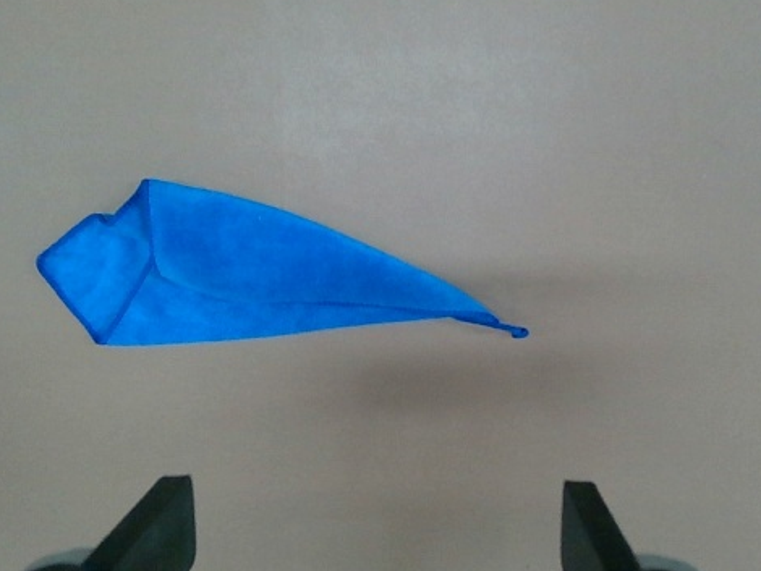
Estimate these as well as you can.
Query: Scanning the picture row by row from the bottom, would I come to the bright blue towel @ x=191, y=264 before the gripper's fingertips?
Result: no
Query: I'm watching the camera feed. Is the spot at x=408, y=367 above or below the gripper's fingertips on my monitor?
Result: above
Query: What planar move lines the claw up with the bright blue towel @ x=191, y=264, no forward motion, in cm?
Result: left: 18.4 centimetres and up: 1.8 centimetres
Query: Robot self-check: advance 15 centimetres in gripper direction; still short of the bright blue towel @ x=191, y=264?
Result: yes
